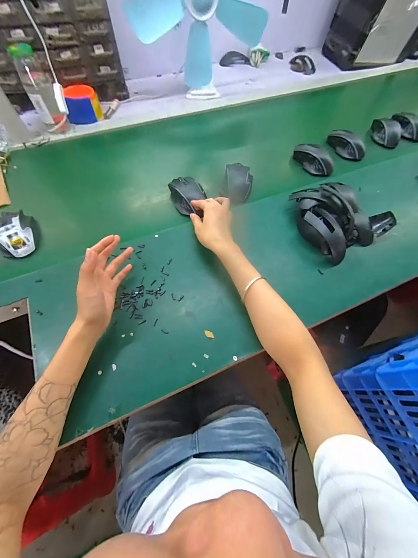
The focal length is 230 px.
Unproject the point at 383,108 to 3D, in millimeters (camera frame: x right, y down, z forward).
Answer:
(839, -816, 1082)

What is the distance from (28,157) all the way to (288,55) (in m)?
1.039

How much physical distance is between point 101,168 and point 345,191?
67.6cm

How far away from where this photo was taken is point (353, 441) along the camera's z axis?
0.715 ft

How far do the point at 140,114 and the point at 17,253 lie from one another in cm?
54.9

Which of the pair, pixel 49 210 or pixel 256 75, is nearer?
pixel 49 210

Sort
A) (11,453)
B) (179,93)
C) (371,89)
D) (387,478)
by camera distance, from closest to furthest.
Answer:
(387,478) < (11,453) < (179,93) < (371,89)

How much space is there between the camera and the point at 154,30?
56.6 cm

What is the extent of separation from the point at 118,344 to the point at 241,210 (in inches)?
15.12

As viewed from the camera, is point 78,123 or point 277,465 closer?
point 277,465

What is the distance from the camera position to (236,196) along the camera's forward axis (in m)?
0.522

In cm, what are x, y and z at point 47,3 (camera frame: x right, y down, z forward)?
(-35.7, -60.7, 49.7)

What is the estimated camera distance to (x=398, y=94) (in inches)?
41.64

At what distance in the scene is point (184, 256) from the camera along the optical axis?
45.3 centimetres

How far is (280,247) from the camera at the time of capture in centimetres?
50.0

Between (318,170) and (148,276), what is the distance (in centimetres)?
50.7

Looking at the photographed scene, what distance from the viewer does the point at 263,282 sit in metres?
0.372

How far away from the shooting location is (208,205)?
422 millimetres

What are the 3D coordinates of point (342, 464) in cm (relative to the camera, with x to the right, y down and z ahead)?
(12.4, 17.1, 20.8)

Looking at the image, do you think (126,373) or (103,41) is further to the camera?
(103,41)

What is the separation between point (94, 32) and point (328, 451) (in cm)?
93.8

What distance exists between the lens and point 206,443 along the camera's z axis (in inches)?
16.91

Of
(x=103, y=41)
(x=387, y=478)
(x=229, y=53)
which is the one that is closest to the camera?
(x=387, y=478)
